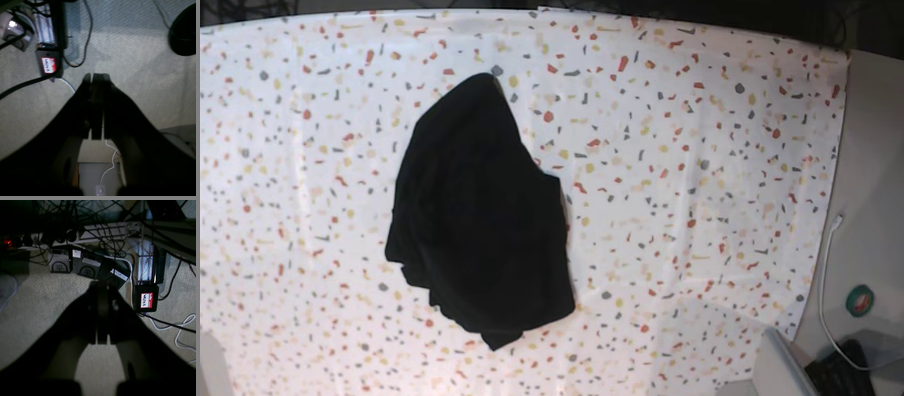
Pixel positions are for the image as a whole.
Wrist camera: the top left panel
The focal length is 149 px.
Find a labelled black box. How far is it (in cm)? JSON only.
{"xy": [49, 65], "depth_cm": 60.0}
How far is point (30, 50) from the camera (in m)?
0.604
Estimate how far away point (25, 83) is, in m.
0.718
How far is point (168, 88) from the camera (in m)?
0.790
